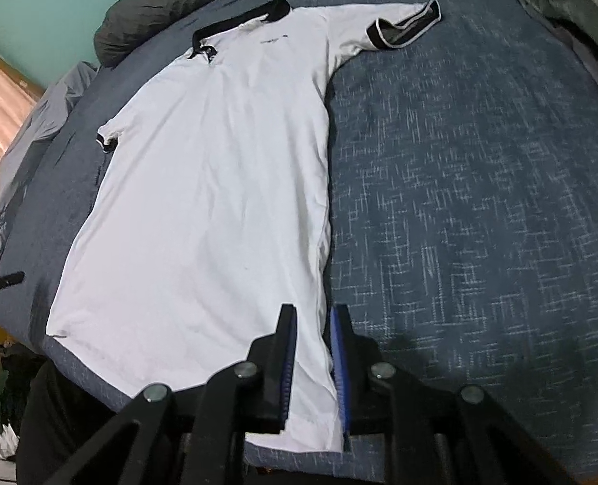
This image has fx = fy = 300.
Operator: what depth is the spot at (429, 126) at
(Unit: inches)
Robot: approximately 9.4 in
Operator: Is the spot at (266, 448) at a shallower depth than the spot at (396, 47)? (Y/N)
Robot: Y
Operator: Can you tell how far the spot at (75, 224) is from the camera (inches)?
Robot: approximately 18.4 in
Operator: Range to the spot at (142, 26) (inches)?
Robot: approximately 32.9 in
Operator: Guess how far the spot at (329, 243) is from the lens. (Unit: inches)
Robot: approximately 8.9 in
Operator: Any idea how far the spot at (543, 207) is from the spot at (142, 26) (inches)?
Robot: approximately 53.9 in
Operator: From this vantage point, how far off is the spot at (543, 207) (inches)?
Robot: approximately 6.3 in
